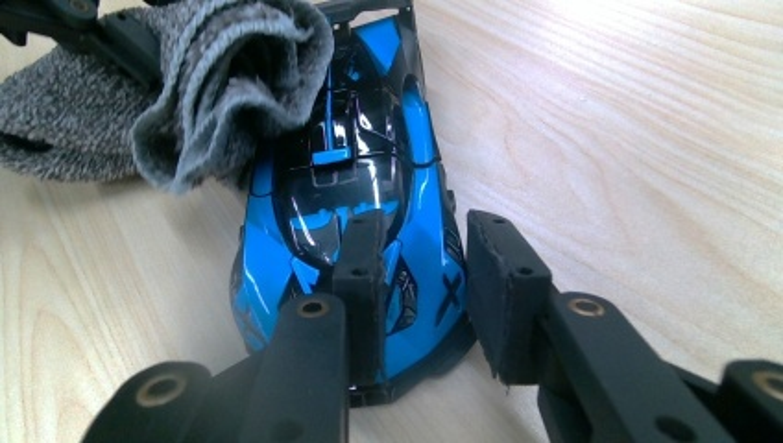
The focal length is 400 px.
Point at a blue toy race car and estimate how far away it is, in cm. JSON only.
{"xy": [355, 167], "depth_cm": 10.4}
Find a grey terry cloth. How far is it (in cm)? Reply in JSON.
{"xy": [91, 128], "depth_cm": 15.1}
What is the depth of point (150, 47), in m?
0.137
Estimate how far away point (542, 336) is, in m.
0.071
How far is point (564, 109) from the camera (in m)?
0.155
